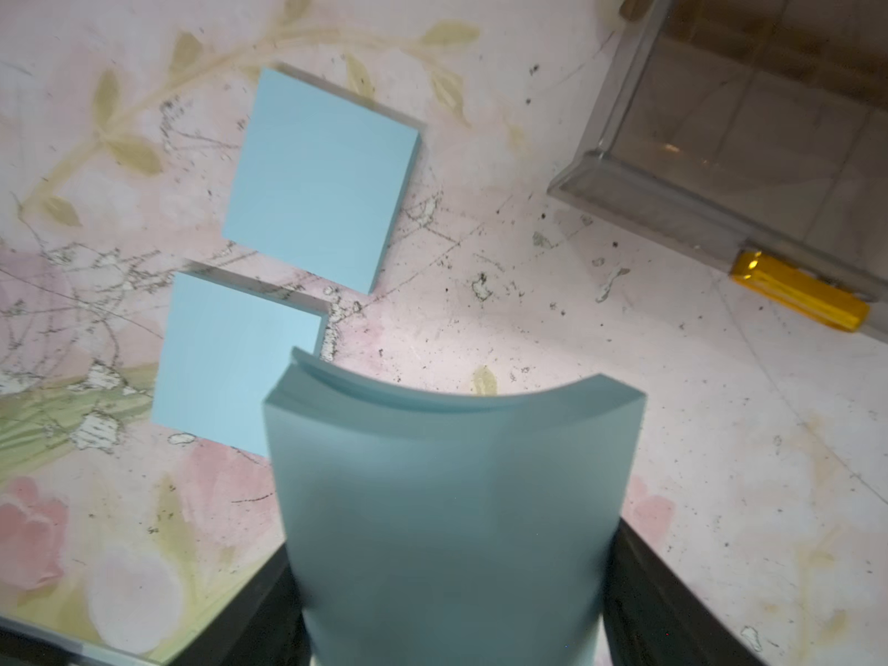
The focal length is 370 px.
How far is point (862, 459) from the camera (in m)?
0.203
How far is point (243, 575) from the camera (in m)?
0.219
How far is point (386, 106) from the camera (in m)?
0.183
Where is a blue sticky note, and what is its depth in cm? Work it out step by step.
Pixel: (326, 158)
Opposite edges: (240, 155), (398, 208)
Span in the image = sqrt((398 - 240)^2 + (208 - 155)^2) = 167 px
True span: about 7.9 cm
Distance = focal length * true span / span in the image = 370 * 7.9 / 167 = 17.5 cm
